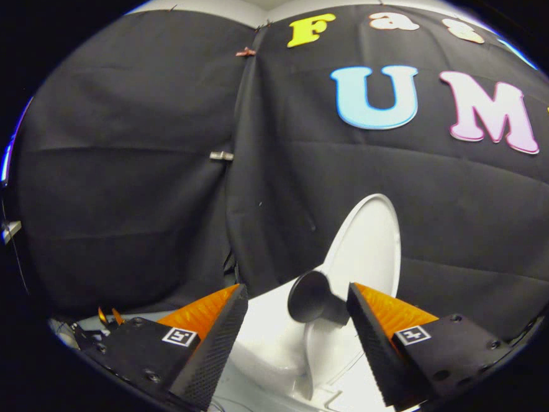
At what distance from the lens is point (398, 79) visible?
18.85 inches

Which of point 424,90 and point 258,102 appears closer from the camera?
point 424,90

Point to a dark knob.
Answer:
(312, 296)

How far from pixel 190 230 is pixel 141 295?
1.622ft

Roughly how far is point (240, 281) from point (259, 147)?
0.851m

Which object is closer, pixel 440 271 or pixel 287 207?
pixel 440 271

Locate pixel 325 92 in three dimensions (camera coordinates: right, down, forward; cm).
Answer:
(18.9, -52.5, 67.7)

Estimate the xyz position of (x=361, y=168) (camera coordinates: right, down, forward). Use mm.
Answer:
(297, -153, 649)

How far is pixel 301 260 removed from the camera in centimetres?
90.7

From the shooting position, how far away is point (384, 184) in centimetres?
60.3

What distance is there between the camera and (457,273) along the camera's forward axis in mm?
438

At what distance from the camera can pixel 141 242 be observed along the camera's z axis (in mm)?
728

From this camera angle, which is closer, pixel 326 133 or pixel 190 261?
pixel 326 133

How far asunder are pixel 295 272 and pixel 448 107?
1.038 metres

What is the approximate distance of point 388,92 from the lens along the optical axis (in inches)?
20.44

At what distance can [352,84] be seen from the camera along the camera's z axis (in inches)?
23.52

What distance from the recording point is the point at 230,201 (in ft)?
3.128

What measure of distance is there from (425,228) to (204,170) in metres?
0.885
